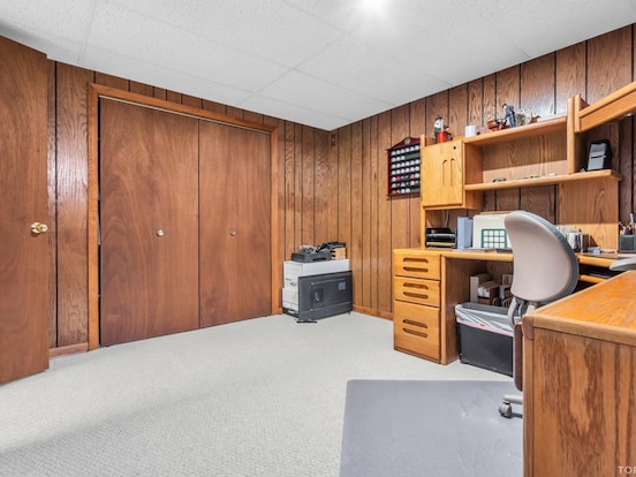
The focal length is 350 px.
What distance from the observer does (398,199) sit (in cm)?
381

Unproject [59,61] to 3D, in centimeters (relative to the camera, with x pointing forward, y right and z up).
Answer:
(292, -204, 140)

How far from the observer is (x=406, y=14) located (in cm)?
217

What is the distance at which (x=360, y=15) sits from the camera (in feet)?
7.19

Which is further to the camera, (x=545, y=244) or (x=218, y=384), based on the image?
(x=218, y=384)

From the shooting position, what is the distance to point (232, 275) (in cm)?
387

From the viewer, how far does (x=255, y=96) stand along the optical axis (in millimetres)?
3509

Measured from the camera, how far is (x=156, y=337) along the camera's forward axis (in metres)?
3.38

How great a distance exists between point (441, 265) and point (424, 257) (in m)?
0.15

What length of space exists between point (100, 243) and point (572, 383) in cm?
342

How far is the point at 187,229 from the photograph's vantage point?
11.7 feet

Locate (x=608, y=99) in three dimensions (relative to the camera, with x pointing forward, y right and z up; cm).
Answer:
(198, 171, 81)

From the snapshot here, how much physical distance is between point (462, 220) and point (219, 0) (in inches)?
90.3

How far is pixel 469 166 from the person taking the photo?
288 cm

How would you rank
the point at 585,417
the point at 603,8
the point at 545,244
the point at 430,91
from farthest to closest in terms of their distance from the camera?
the point at 430,91 > the point at 603,8 > the point at 545,244 > the point at 585,417

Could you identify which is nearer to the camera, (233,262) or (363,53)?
(363,53)

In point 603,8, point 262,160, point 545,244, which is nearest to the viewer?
point 545,244

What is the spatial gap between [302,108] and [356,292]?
2.20m

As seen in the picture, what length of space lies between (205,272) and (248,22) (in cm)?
233

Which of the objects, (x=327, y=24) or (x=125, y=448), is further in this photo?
(x=327, y=24)

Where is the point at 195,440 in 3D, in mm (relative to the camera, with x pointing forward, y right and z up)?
(1703, -580, -962)

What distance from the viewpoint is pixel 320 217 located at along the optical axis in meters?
4.59

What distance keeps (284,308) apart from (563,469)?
363cm
